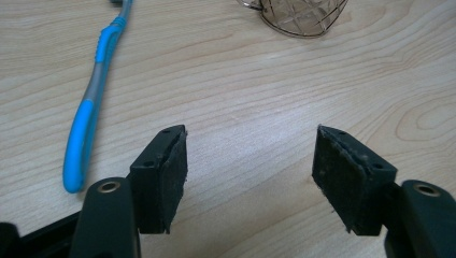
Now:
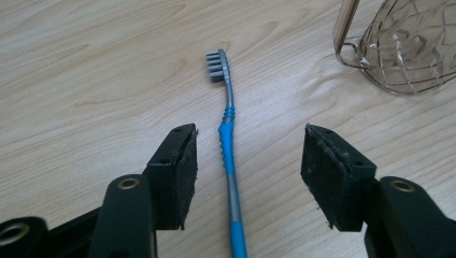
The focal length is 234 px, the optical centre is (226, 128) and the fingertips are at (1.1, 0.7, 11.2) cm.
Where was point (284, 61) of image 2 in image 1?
[190, 3]
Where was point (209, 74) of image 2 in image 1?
[111, 1]
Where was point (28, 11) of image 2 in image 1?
out of view
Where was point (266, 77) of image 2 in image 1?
[169, 10]
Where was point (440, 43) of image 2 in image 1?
out of view
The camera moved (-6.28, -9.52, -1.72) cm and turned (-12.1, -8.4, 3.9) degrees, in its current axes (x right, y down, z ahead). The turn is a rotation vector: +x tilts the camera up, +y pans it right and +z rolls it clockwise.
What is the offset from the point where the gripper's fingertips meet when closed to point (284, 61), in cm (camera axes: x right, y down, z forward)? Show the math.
In image 1: (190, 3)
Lens distortion: small
With the camera's turn undone = (190, 3) rotated by (12.1, 8.4, -3.9) degrees = (211, -65)
Disparity in y = -65 − 61 = -126 px
Pixels from centre = -65 − 128 = -193 px
Depth = (focal length × move down − pixels from centre × move ahead) ÷ disparity = (234 × (-9.52) − (-193) × (-1.72)) ÷ (-126) = (-2227.68 − 331.96) ÷ (-126) = -2559.64 ÷ (-126) = 20.3 cm
Right of the camera = (x − centre x) × depth ÷ focal length = (284 − 226) × 20.3 ÷ 234 = 5.0 cm
Down from the camera = (y − centre y) × depth ÷ focal length = (61 − 128) × 20.3 ÷ 234 = -5.8 cm
From the fingertips = (right, down, depth) − fingertips = (5.0, -5.8, 20.3) − (1.1, 0.7, 11.2) = (3.9, -6.5, 9.1) cm
If I closed now, would that point be between the fingertips? no
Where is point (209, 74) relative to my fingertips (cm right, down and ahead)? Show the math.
In image 1: (111, 1)
Lens distortion: small
With the camera's turn undone = (111, 1) rotated by (12.1, 8.4, -3.9) degrees = (127, -52)
Disparity in y = -52 − 74 = -126 px
Pixels from centre = -52 − 128 = -180 px
Depth = (focal length × move down − pixels from centre × move ahead) ÷ disparity = (234 × (-9.52) − (-180) × (-1.72)) ÷ (-126) = (-2227.68 − 309.6) ÷ (-126) = -2537.28 ÷ (-126) = 20.1 cm
Right of the camera = (x − centre x) × depth ÷ focal length = (209 − 226) × 20.1 ÷ 234 = -1.5 cm
Down from the camera = (y − centre y) × depth ÷ focal length = (74 − 128) × 20.1 ÷ 234 = -4.6 cm
From the fingertips = (right, down, depth) − fingertips = (-1.5, -4.6, 20.1) − (1.1, 0.7, 11.2) = (-2.6, -5.3, 8.9) cm
If I closed now, would that point be between the fingertips? no
